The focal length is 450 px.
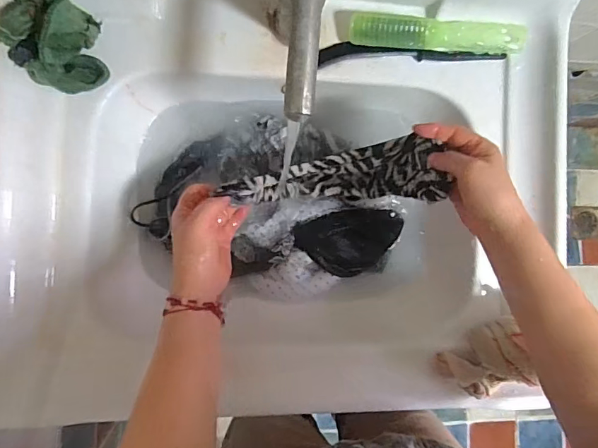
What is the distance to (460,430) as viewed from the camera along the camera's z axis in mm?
1339

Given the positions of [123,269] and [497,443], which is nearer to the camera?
[123,269]

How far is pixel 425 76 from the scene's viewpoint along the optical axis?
51.7cm

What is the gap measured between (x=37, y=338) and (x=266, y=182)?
0.27 metres

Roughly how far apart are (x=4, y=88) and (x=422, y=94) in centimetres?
44.7

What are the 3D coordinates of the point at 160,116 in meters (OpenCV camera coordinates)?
(-0.166, -0.131, 0.539)

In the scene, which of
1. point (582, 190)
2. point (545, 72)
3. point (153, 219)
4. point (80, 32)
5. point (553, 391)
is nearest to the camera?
point (553, 391)

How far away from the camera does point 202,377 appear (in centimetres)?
41.8

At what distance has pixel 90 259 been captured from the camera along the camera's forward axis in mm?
494

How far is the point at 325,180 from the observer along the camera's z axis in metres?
0.55

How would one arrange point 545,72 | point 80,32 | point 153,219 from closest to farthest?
point 80,32 < point 545,72 < point 153,219

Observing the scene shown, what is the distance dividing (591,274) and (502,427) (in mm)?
536

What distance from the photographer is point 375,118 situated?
1.869 ft

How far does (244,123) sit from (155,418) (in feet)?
1.11

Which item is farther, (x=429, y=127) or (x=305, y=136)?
(x=305, y=136)

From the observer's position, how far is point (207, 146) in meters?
0.56

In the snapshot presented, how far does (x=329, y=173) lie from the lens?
1.791ft

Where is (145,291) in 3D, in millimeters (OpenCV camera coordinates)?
(-180, 77, 550)

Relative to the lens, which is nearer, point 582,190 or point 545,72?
point 545,72

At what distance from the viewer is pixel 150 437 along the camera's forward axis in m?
0.38

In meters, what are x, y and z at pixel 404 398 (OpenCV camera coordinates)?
(0.115, 0.187, 0.500)

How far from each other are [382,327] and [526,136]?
0.29 meters

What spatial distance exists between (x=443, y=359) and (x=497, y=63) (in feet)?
1.14
